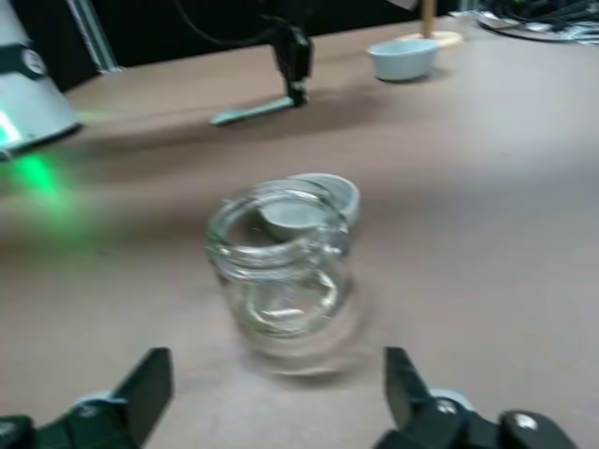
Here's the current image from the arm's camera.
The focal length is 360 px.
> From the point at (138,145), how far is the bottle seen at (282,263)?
17.5 inches.
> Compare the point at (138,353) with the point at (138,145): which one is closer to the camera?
The point at (138,353).
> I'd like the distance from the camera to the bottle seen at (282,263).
8.2 inches.
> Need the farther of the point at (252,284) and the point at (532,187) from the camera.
The point at (532,187).
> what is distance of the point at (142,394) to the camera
4.5 inches.
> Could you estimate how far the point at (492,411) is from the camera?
6.7 inches.
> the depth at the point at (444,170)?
14.1 inches.
